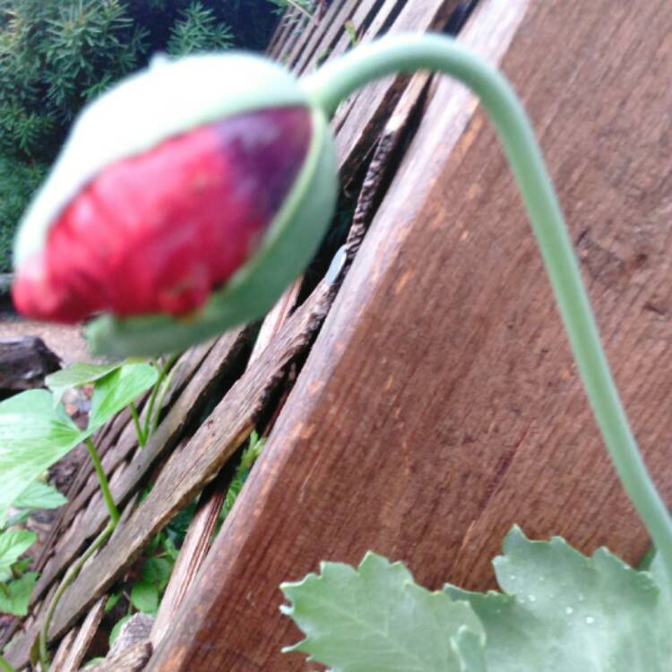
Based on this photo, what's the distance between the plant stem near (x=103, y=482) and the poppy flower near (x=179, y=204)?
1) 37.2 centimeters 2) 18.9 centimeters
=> 1) 37.2 centimeters
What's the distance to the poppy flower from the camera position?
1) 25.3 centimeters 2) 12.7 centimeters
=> 2) 12.7 centimeters
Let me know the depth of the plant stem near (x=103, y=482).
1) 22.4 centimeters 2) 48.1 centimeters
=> 2) 48.1 centimeters
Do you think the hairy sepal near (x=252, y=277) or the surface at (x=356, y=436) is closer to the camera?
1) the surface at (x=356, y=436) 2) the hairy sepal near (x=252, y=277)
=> 2) the hairy sepal near (x=252, y=277)
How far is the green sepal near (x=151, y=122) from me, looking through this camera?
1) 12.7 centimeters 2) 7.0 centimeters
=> 1) 12.7 centimeters
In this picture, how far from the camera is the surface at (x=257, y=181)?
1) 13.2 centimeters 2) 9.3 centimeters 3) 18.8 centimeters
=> 1) 13.2 centimeters
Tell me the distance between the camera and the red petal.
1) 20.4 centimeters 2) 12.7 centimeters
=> 2) 12.7 centimeters
